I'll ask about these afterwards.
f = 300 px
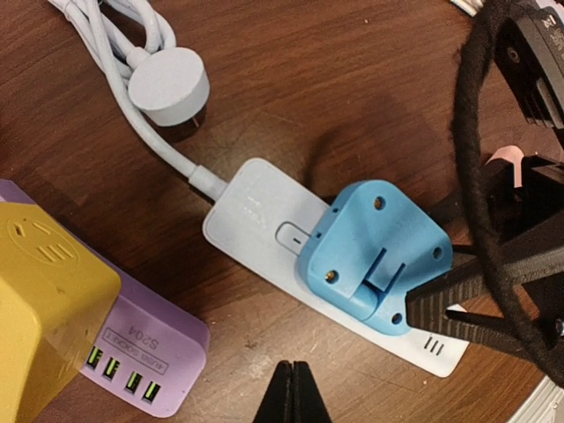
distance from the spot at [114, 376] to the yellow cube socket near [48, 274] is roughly 7.0 centimeters
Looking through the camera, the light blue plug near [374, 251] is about 12.0 centimeters away.
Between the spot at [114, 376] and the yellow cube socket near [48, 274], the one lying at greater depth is the spot at [114, 376].
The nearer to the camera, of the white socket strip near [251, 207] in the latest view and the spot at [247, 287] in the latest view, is the white socket strip near [251, 207] in the latest view.
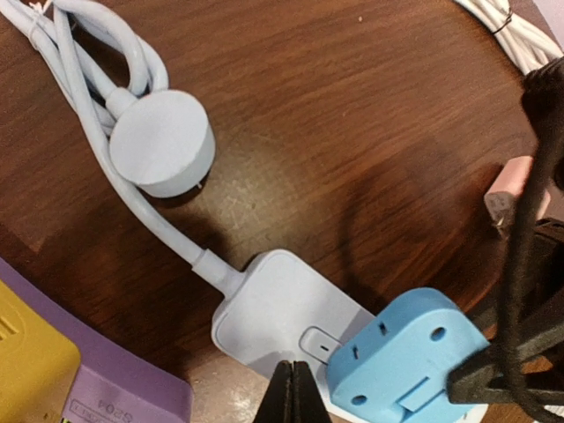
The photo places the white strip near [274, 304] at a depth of 10.1 centimeters.
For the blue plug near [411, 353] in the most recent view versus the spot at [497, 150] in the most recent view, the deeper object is the spot at [497, 150] in the most recent view.
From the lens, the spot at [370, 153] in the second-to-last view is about 17.1 centimeters away.
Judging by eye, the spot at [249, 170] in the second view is 13.0 centimeters from the camera.
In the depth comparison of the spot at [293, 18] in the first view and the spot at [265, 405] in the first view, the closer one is the spot at [265, 405] in the first view.
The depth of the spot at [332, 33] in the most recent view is 14.5 centimeters.
